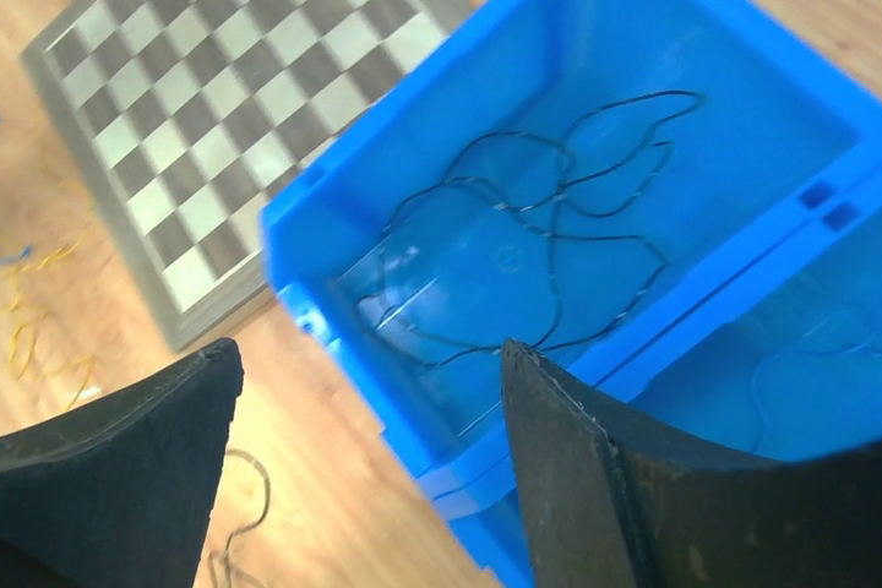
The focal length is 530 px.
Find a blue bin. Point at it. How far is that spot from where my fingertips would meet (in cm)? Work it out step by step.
Where the fingertips would meet: pixel (364, 354), depth ~ 14.9 cm
Blue bin: pixel (789, 135), depth ~ 21.2 cm
Forward = object depth - fingertip depth = 21.2 - 14.9 = 6.3 cm
Right of the fingertips ~ 17.1 cm
Down from the fingertips ~ -8.1 cm
Straight-line distance = sqrt(forward**2 + right**2 + down**2) = sqrt(6.3**2 + 17.1**2 + (-8.1)**2) = 19.9 cm
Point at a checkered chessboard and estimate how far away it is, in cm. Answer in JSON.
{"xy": [201, 92], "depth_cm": 36.6}
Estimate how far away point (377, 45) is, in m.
0.334
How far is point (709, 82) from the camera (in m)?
0.230
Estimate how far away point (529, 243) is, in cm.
31.5
